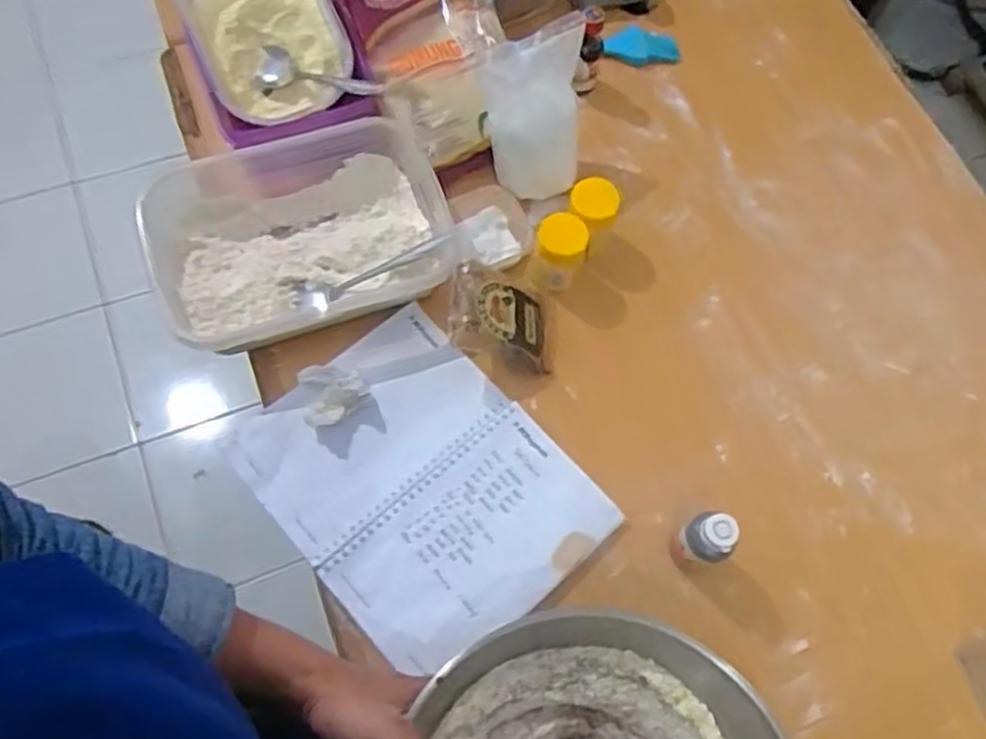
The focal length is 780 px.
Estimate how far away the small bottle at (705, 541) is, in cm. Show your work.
Opposite edges: (671, 541), (739, 541)
Actual span ≈ 5.2 cm
Apparent span = 739 - 671 = 68 px
Distance from the camera = focal length * actual span / apparent span = 780 * 5.2 / 68 = 59.6 cm
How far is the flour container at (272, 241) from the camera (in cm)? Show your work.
Opposite edges: (150, 276), (443, 189)
Actual span ≈ 27.0 cm
Apparent span = sqrt((443 - 150)^2 + (276 - 189)^2) = 306 px
Distance from the camera = focal length * actual span / apparent span = 780 * 27.0 / 306 = 68.8 cm
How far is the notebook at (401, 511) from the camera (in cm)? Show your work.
Opposite edges: (338, 358), (541, 602)
Actual span ≈ 25.7 cm
Apparent span = sqrt((541 - 338)^2 + (602 - 358)^2) = 317 px
Distance from the camera = focal length * actual span / apparent span = 780 * 25.7 / 317 = 63.2 cm
